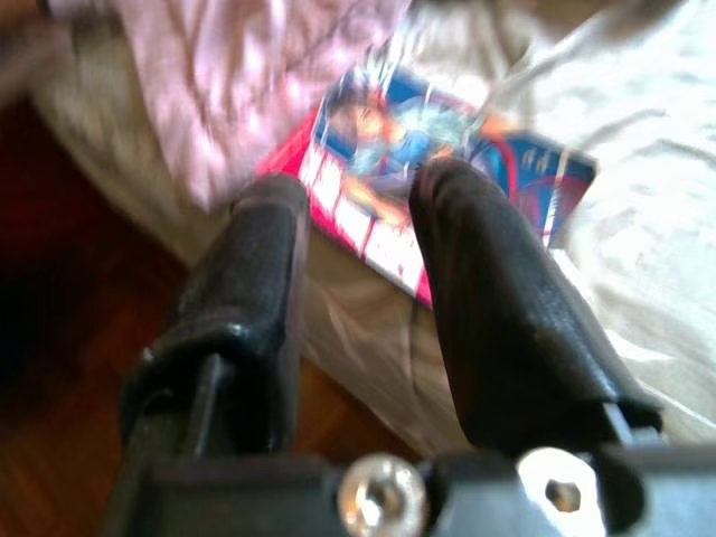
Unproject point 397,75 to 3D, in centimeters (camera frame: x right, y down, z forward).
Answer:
(3.2, -15.6, 37.4)

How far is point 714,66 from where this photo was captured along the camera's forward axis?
1.206 ft

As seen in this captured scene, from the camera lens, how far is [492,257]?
0.07 metres

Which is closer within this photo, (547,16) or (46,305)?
(547,16)

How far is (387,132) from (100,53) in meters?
0.31

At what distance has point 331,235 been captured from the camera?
33.0 cm

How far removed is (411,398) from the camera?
339 mm

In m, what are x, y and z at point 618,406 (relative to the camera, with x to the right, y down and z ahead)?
(0.040, 0.022, 0.069)

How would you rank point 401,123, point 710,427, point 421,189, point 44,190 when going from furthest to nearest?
point 44,190, point 401,123, point 710,427, point 421,189

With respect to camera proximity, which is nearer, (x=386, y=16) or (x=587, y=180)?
(x=587, y=180)

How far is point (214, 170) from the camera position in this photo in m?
0.35

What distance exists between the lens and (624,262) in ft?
1.01

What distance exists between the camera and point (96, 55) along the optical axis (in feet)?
1.44

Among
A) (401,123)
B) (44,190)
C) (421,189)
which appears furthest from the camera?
(44,190)

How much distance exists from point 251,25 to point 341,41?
79mm

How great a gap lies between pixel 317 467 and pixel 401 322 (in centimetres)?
26.6

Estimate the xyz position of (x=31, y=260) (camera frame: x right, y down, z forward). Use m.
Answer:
(-0.620, -0.005, 0.847)

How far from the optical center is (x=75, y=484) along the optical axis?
0.76 m

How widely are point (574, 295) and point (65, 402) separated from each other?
0.94 meters

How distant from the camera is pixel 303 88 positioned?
36.9 centimetres

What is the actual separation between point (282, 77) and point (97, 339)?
2.181 ft

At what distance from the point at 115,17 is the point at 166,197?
19.4 cm

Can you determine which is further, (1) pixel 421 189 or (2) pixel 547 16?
(2) pixel 547 16
